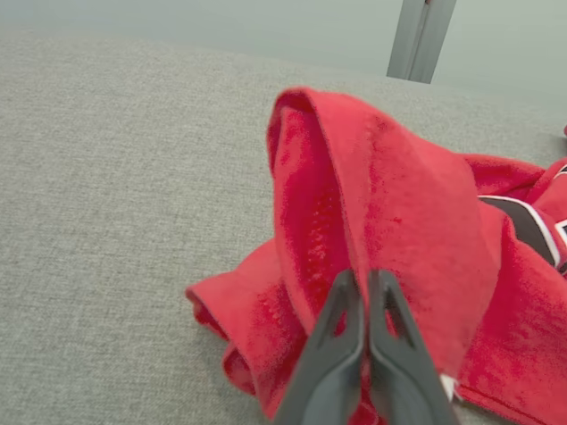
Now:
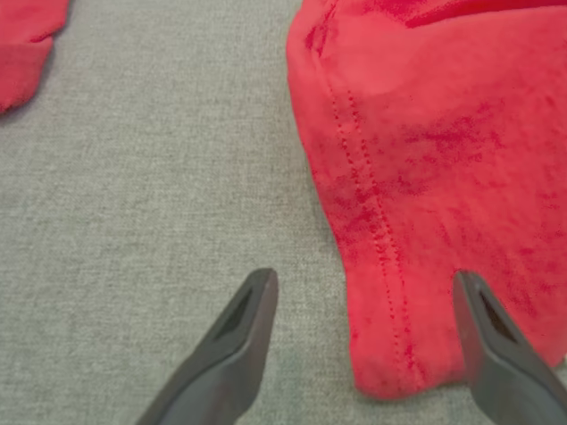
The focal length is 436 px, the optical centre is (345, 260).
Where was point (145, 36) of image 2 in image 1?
[26, 148]
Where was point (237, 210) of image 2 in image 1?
[59, 356]
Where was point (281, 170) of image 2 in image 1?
[116, 316]
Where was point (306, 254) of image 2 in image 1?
[116, 411]
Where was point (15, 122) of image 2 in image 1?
out of view
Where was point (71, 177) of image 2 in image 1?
out of view
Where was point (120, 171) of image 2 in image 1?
out of view
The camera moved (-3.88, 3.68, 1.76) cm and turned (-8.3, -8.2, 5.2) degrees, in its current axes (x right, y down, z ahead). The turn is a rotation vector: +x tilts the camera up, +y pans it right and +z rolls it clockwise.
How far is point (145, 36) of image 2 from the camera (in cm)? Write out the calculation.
In image 1: (26, 148)
Lens distortion: too large to triangulate
Depth ≈ 22.2 cm
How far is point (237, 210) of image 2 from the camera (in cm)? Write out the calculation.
In image 1: (59, 356)
Lens distortion: small
Corrected for the turn = (59, 356) rotated by (8.3, 8.2, -5.2) degrees = (152, 307)
Disparity in y = 307 - 210 = 97 px
Pixels from centre = 307 - 260 = 47 px
Depth = (focal length * move down - pixels from centre * move ahead) / disparity = (436 * 3.68 - 47 * 1.76) / 97 = (1604.48 - 82.72) / 97 = 1521.76 / 97 = 15.7 cm
